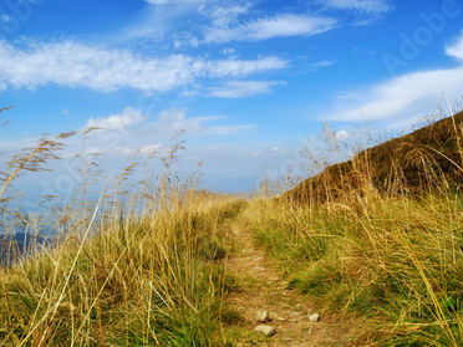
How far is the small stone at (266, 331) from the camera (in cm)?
274.2
